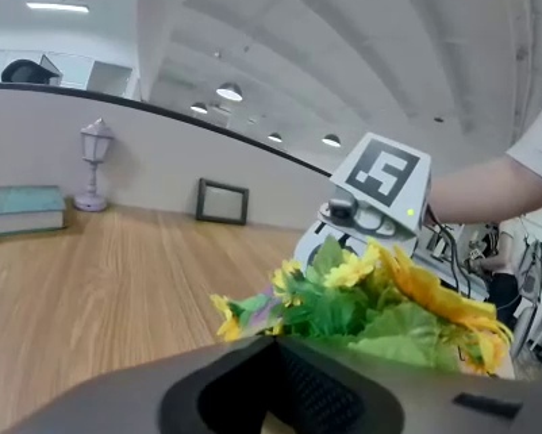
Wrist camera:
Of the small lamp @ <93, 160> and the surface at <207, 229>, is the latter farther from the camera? Yes
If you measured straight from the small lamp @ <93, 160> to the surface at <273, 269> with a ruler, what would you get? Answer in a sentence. I get 432 millimetres.
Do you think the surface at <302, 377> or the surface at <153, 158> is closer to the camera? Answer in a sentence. The surface at <302, 377> is in front.
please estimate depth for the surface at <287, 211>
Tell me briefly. About 739 millimetres from the camera.
